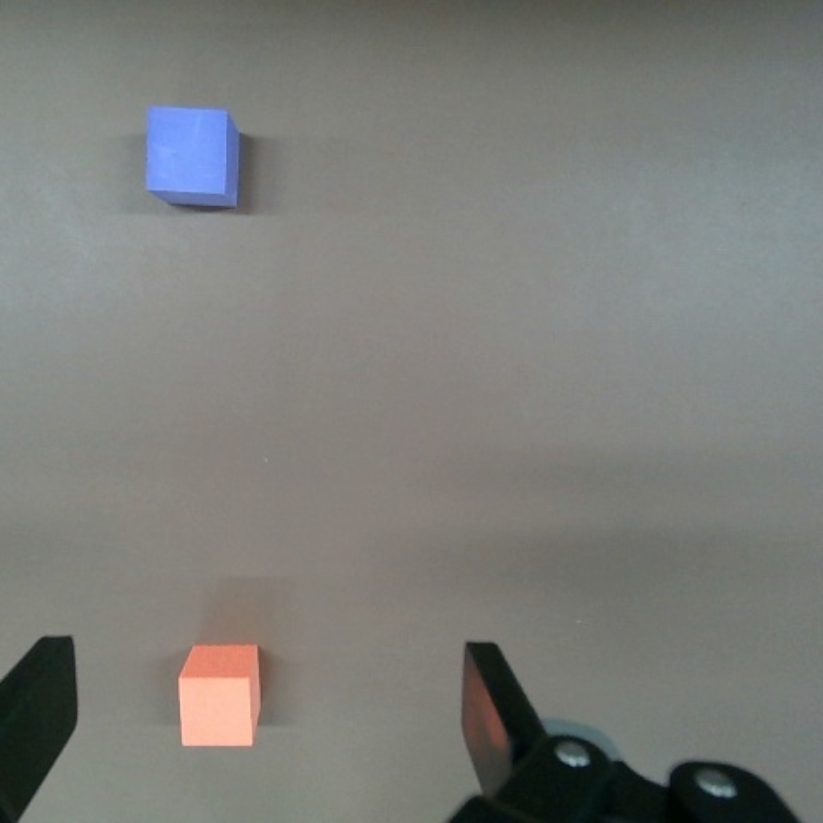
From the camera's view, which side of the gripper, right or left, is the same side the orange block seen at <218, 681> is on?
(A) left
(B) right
(A) left

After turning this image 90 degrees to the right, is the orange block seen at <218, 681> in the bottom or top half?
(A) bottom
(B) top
(B) top

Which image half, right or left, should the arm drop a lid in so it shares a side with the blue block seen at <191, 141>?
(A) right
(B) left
(B) left

